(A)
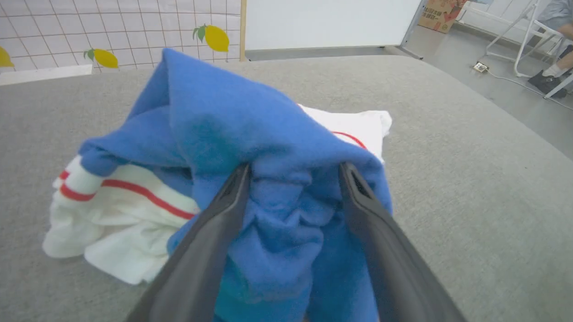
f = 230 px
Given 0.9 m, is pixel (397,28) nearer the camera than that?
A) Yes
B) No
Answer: B) No
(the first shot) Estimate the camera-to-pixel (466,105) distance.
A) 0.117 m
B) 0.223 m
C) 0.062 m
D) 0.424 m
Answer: D) 0.424 m
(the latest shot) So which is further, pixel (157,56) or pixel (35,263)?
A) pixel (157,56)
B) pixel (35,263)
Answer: A) pixel (157,56)
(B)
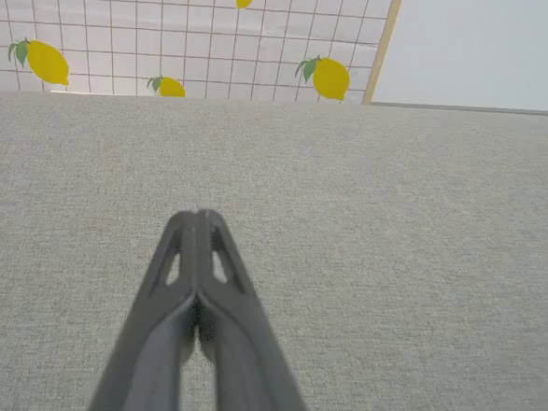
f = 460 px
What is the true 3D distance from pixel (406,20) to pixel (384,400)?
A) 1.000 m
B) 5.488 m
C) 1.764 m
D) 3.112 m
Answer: A) 1.000 m
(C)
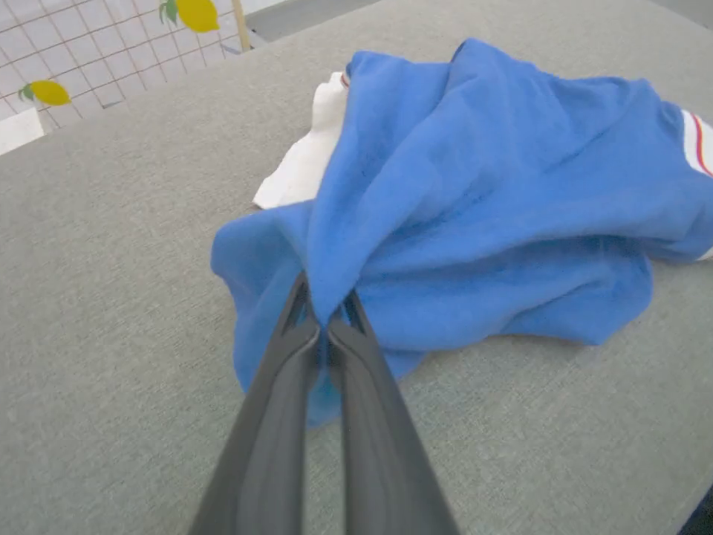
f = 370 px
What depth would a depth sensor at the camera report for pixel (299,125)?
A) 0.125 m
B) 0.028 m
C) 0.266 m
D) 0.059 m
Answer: C) 0.266 m
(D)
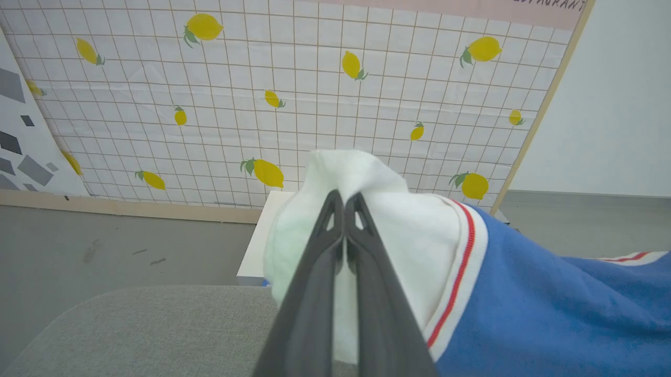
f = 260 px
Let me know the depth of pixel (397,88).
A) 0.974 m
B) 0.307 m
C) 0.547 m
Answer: C) 0.547 m
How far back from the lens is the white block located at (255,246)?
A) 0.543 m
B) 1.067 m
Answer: A) 0.543 m
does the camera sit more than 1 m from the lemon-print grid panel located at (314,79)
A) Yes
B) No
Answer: B) No
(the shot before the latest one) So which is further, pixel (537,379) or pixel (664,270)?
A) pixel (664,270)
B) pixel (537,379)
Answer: A) pixel (664,270)
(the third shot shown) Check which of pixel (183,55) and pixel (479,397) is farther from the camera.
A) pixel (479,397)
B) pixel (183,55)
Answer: B) pixel (183,55)
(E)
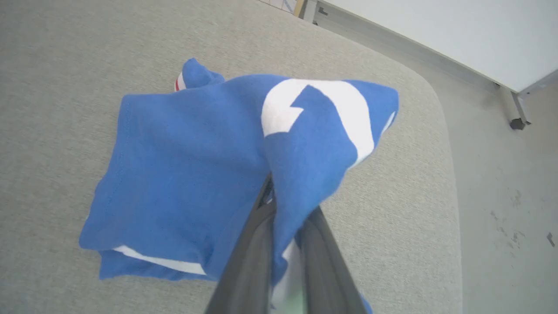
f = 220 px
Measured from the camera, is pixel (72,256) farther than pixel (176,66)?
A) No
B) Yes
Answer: A) No
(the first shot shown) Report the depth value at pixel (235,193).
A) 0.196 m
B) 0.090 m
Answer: B) 0.090 m
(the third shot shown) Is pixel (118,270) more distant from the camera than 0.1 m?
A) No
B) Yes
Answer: B) Yes
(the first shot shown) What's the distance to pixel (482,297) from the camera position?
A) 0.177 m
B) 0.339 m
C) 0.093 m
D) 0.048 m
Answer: A) 0.177 m
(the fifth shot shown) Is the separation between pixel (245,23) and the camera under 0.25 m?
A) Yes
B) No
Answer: B) No
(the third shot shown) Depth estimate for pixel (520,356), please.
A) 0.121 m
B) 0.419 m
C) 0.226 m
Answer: C) 0.226 m
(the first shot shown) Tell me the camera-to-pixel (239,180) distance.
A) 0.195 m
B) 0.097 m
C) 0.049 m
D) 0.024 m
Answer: B) 0.097 m
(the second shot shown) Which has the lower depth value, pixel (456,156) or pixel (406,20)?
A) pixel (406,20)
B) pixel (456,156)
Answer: B) pixel (456,156)
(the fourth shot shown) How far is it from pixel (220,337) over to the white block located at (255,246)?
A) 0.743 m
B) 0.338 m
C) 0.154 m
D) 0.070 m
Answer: B) 0.338 m
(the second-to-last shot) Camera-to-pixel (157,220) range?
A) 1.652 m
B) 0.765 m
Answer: B) 0.765 m
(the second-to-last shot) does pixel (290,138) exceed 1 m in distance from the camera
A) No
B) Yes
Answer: A) No
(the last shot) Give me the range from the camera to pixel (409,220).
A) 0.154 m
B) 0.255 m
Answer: B) 0.255 m
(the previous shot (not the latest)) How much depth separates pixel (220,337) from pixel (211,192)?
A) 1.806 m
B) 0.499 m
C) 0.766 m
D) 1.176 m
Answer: B) 0.499 m
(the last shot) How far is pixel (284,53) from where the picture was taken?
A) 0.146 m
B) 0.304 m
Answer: B) 0.304 m
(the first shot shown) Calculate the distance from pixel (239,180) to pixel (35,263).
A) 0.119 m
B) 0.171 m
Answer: A) 0.119 m
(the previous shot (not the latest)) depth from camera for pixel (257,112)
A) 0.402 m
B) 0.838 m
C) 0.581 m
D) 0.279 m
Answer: C) 0.581 m
